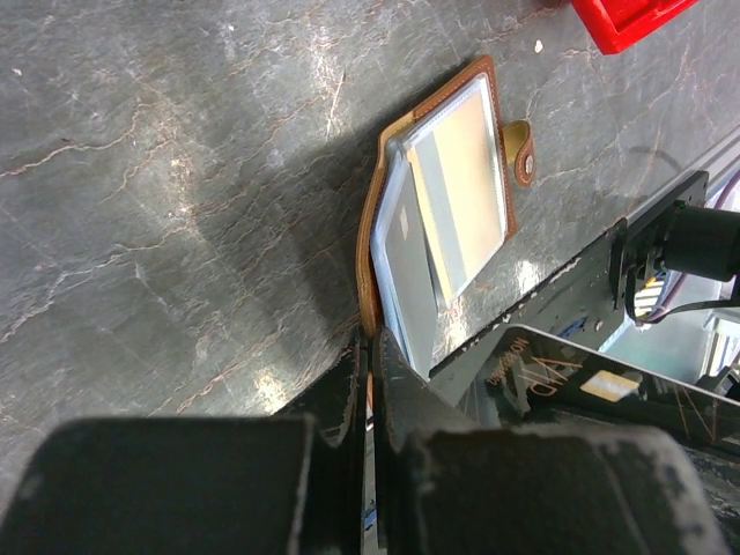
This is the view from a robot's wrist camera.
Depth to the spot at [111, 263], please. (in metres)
0.135 m
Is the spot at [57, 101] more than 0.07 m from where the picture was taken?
yes
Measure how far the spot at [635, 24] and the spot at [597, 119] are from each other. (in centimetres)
9.2 cm
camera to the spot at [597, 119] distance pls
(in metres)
0.305 m
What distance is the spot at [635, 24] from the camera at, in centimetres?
21.7 cm
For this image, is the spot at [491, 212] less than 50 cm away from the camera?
yes
